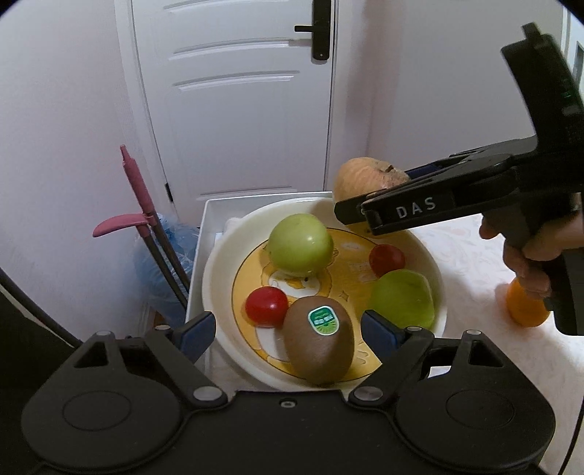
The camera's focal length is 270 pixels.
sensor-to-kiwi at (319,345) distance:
6.5 in
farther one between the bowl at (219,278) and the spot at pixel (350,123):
the spot at pixel (350,123)
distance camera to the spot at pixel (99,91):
24.4 in
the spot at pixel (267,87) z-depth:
36.5 in
